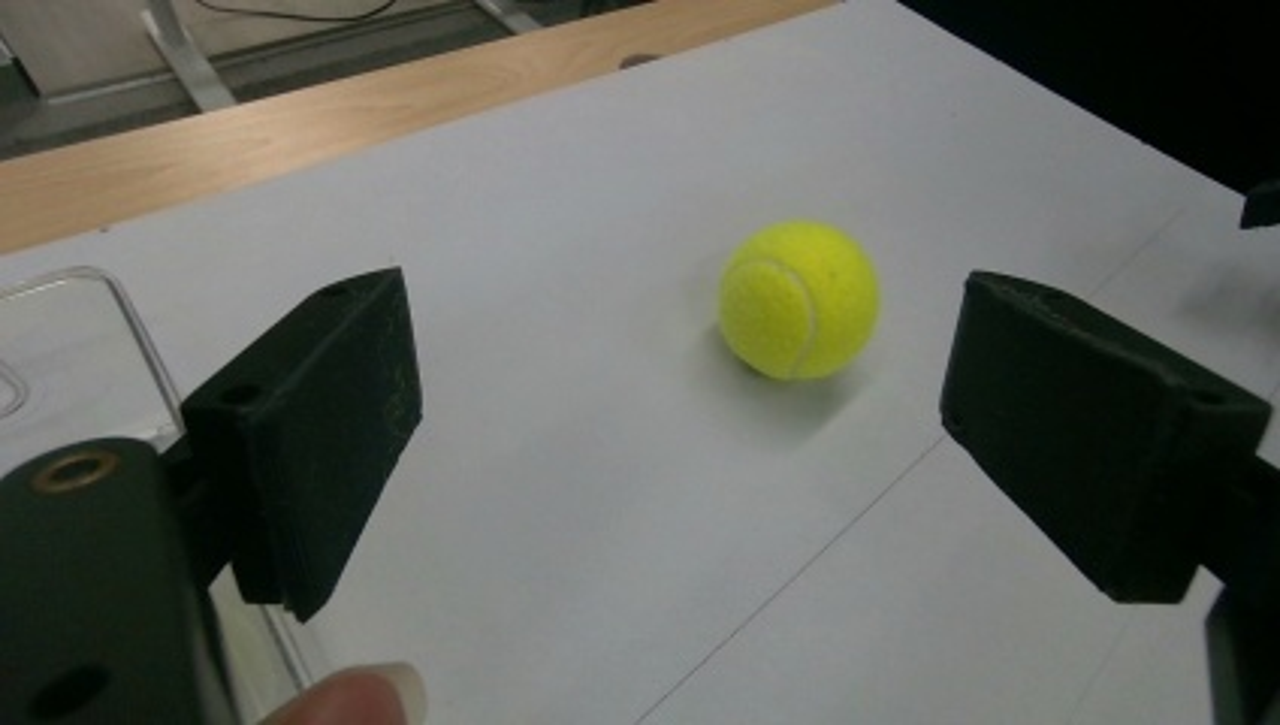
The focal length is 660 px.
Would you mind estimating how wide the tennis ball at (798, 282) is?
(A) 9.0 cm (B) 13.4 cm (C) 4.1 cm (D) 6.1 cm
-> D
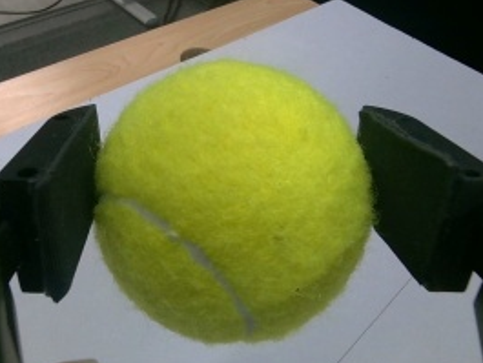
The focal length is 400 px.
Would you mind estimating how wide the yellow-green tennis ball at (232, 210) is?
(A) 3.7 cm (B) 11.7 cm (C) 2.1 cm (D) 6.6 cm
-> D
